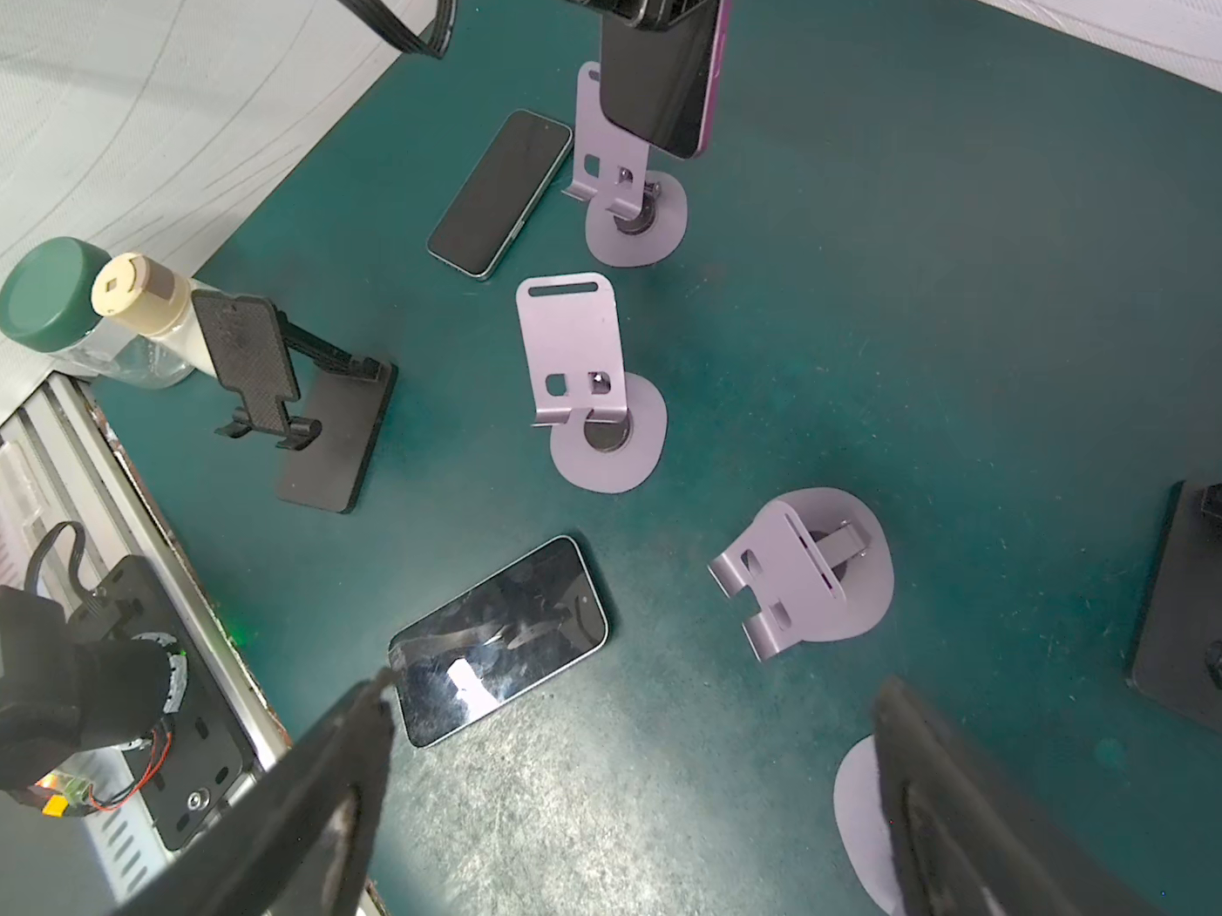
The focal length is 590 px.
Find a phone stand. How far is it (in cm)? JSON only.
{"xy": [598, 405], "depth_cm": 35.4}
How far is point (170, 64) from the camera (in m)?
0.50
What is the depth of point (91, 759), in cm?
41.6
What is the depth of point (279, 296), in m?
0.53
